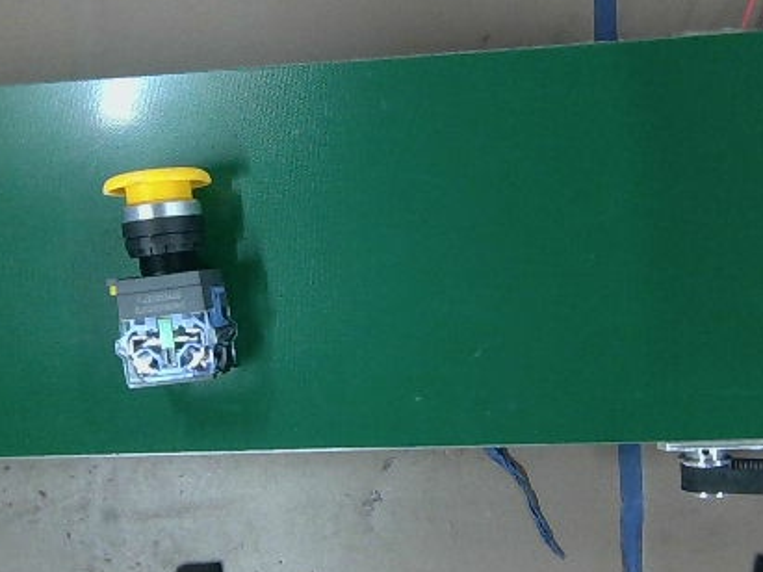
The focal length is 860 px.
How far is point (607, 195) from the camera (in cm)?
32.4
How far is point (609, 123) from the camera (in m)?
0.324
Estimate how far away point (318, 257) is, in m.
0.335
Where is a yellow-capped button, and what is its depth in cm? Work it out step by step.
Location: (149, 184)
Edges: (105, 191), (210, 179)
Size in the image = √((210 − 105)² + (191 − 179)²) = 106 px
Actual size ≈ 3.9 cm
Distance from the camera = focal length × actual size / size in the image = 860 × 3.9 / 106 = 31.6 cm
